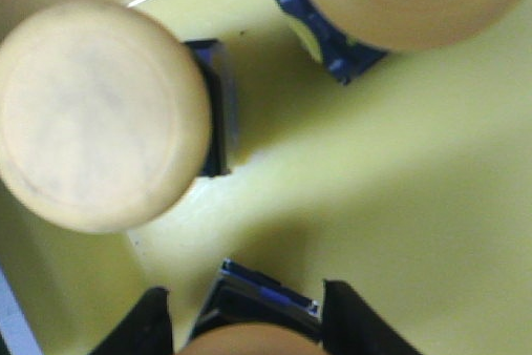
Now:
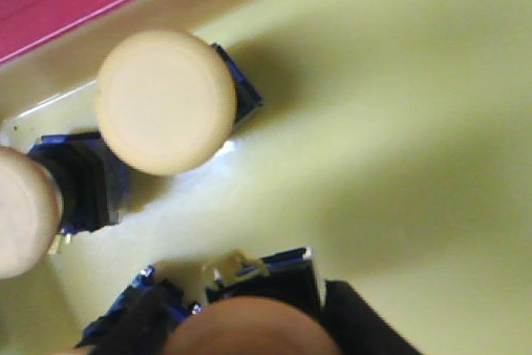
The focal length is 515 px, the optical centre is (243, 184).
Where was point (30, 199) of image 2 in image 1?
[171, 92]
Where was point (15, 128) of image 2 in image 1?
hidden
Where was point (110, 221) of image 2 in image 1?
[226, 167]
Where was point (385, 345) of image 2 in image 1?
on the gripper
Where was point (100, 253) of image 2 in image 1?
[192, 219]
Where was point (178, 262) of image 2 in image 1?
[302, 232]
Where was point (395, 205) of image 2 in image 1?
out of view
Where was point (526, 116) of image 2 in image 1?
out of view
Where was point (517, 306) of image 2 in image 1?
out of view
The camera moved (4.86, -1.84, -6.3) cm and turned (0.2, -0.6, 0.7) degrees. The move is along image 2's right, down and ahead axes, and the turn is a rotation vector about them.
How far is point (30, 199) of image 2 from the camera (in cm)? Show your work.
Match in image 1: (171, 92)
Lens distortion: small
With the camera's turn undone = (171, 92) rotated by (-0.2, 0.6, -0.7) degrees = (175, 95)
Disparity in x = 175 - 30 = 145 px
Pixels from centre = 175 - 243 = -68 px
Depth = (focal length · move right - pixels from centre · move ahead) / disparity = (515 · 4.86 - (-68) · (-6.3)) / 145 = (2502.9 - 428.4) / 145 = 2074.5 / 145 = 14.3 cm
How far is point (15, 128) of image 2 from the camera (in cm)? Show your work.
Match in image 1: hidden, so can't triangulate
Estimated depth ≈ 22.3 cm
